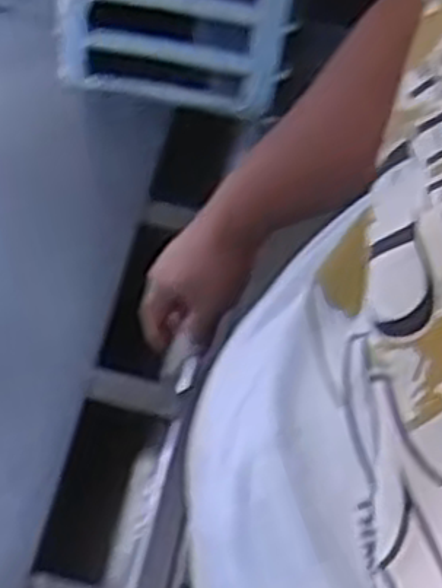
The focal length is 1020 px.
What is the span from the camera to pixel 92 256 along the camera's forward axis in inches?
37.17

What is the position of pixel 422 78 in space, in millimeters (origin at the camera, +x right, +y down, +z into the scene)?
(65, -70, 337)

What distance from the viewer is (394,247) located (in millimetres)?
343

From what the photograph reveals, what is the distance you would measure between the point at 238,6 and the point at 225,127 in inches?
5.92

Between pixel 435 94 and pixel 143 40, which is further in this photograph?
pixel 143 40

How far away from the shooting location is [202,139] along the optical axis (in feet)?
3.307

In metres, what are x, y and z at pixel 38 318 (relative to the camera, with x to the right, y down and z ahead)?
(-0.167, 0.023, 0.922)

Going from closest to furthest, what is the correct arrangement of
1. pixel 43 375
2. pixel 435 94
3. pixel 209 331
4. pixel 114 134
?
1. pixel 435 94
2. pixel 209 331
3. pixel 43 375
4. pixel 114 134

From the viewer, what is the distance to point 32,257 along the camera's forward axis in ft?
3.119

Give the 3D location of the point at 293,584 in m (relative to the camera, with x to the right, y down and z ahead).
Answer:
(0.028, 0.113, 0.405)

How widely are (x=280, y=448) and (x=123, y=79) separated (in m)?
0.653

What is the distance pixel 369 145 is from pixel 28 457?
0.402 m

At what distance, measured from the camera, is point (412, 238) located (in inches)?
13.22

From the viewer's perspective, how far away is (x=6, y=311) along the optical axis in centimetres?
92.1

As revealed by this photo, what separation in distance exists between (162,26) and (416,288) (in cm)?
65.8

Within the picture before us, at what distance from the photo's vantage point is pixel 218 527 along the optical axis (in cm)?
44.8

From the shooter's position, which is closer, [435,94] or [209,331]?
[435,94]

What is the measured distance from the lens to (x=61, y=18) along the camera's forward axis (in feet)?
3.069

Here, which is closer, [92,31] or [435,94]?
[435,94]

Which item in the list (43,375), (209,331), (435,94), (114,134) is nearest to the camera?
(435,94)

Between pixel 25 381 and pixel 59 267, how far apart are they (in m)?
0.118

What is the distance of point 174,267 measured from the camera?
735 millimetres

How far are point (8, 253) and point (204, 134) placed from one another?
0.750ft
